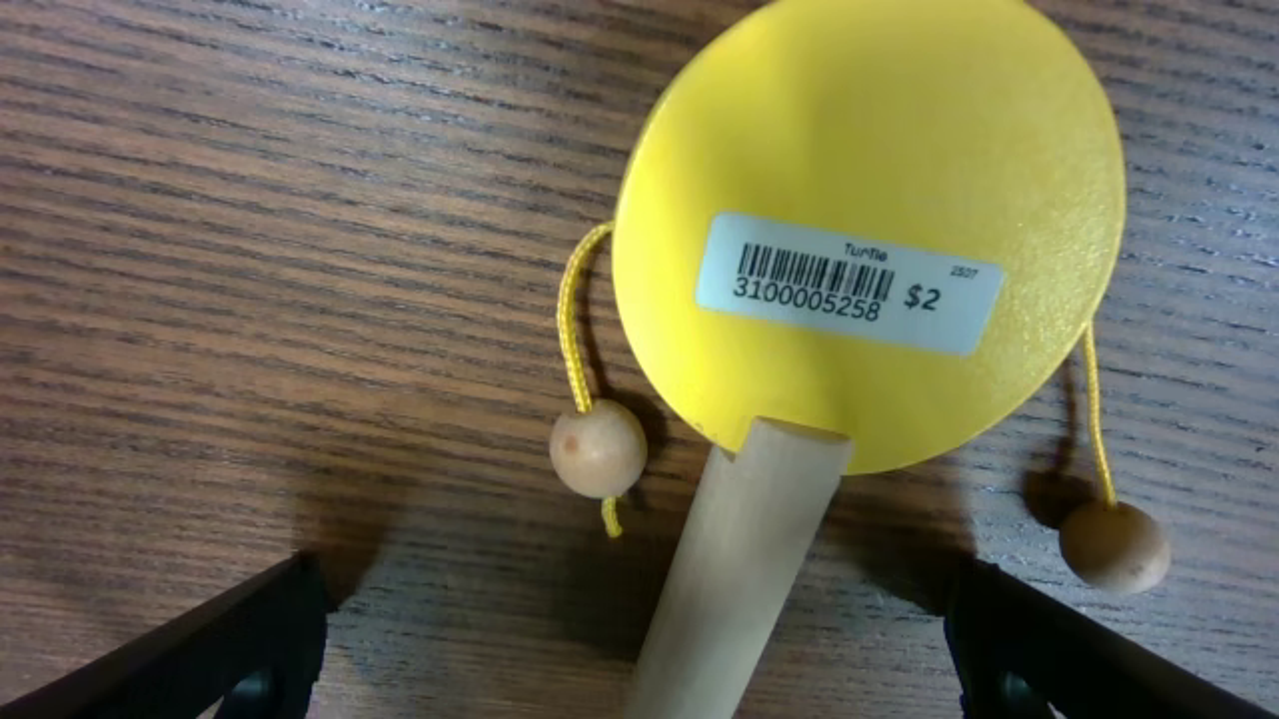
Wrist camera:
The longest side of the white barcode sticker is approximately 3.0 centimeters.
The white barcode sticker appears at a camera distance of 6.4 centimeters.
